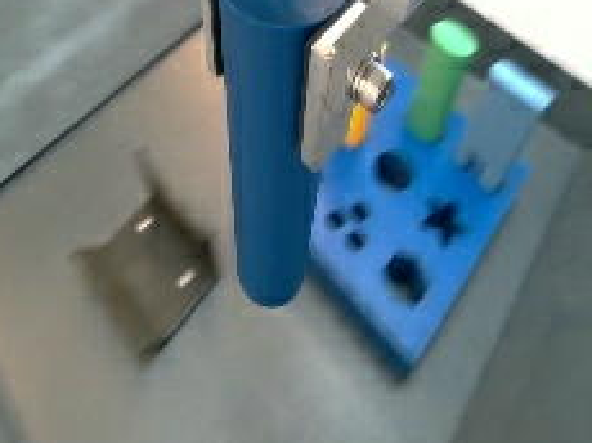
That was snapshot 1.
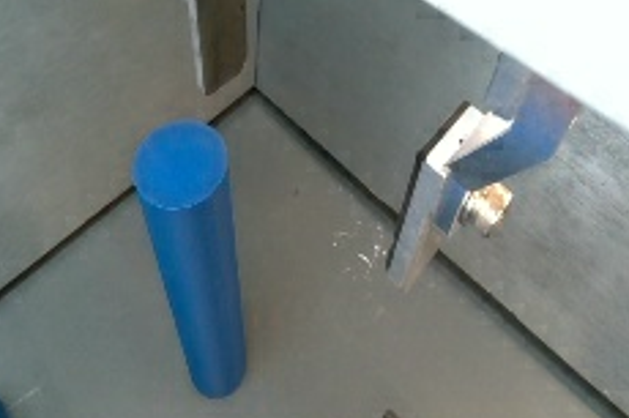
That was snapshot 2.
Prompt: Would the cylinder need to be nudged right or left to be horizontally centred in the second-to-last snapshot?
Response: left

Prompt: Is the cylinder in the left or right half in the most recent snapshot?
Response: left

